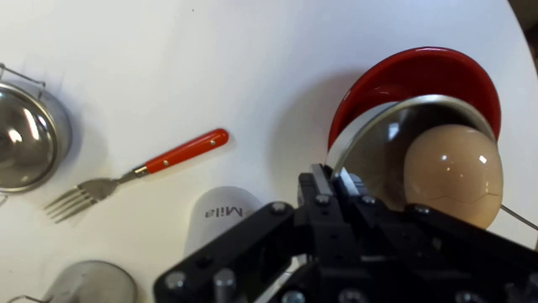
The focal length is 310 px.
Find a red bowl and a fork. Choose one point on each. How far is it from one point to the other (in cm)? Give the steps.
Red bowl: at (436, 75), depth ≈ 27.9 cm
Fork: at (166, 163), depth ≈ 30.6 cm
Offset in the image plane ≈ 26.6 cm
Depth offset = 30.6 - 27.9 = 2.7 cm
Distance = √(offset in the image plane² + depth offset²) = √(26.6² + 2.7²) = 26.7 cm
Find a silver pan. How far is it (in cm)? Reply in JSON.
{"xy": [373, 161], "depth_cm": 18.5}
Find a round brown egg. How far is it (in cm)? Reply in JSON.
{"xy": [453, 172], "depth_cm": 15.4}
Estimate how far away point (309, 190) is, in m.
0.146
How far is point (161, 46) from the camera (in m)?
0.279
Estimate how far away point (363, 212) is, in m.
0.123
